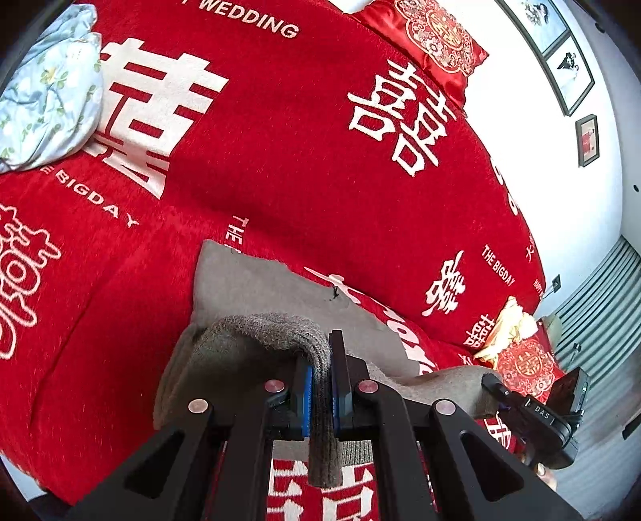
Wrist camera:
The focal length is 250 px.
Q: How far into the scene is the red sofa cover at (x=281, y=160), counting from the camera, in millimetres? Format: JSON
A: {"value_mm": 403}
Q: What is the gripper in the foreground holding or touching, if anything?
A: A grey knit garment
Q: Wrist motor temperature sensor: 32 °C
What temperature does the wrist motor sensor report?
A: The wrist motor sensor reports 32 °C.
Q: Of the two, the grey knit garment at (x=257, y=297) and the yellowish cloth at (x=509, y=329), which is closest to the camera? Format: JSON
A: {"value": "grey knit garment"}
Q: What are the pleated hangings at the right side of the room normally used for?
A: Curtains are normally used to cover a window and block light or give privacy.
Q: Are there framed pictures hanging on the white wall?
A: Yes, framed pictures are hanging on the wall.
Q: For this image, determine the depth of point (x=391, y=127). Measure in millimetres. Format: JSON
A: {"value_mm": 425}
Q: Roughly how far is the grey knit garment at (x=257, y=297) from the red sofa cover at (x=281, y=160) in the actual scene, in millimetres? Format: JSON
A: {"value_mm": 242}
